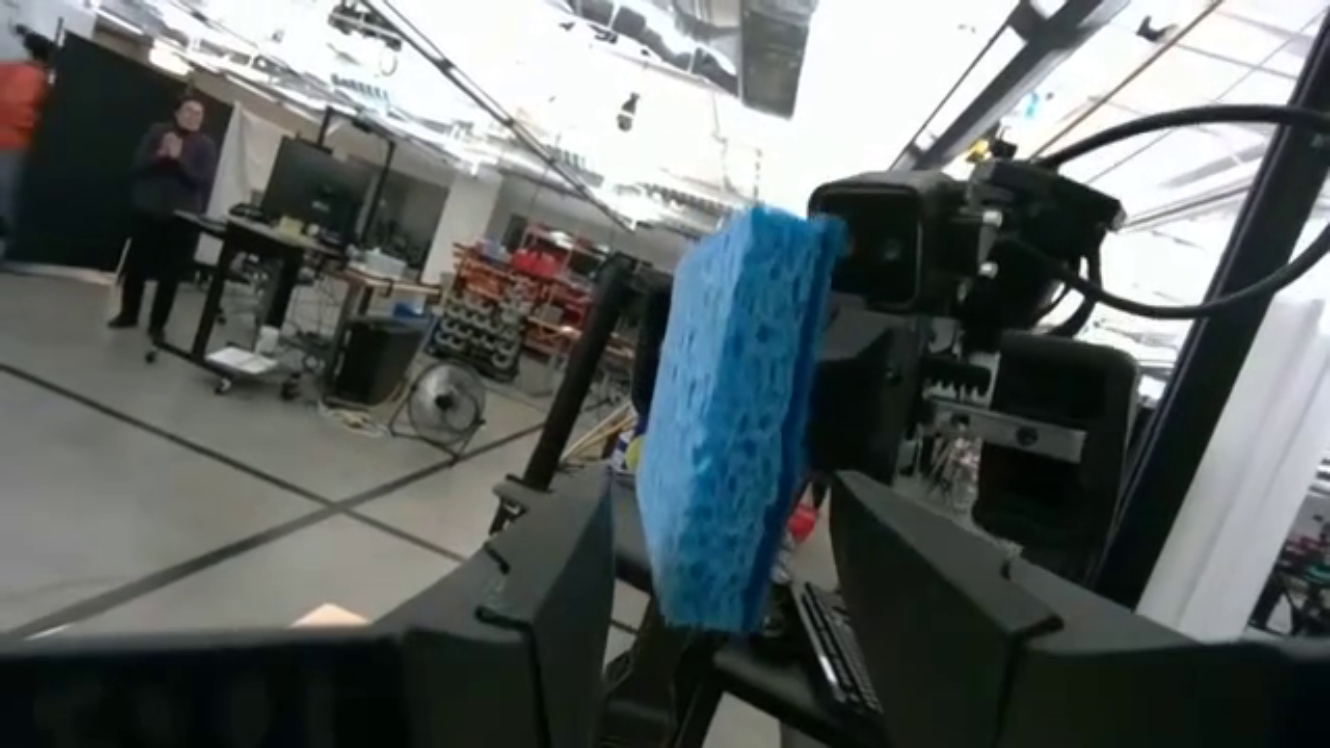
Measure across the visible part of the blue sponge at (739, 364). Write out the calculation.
Physical span ≈ 6.4 cm
Opposite edges: (691, 625), (769, 210)
Span in pixels = √((769 − 691)² + (625 − 210)²) = 422 px
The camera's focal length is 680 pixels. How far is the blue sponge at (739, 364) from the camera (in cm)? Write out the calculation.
Distance from the camera = focal length × physical span / span in pixels = 680 × 6.4 / 422 = 10.3 cm
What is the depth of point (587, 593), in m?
0.08
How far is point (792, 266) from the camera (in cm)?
10.0
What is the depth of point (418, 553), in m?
2.87
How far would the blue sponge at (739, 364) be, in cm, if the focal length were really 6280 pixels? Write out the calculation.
Distance from the camera = focal length × physical span / span in pixels = 6280 × 6.4 / 422 = 95.2 cm
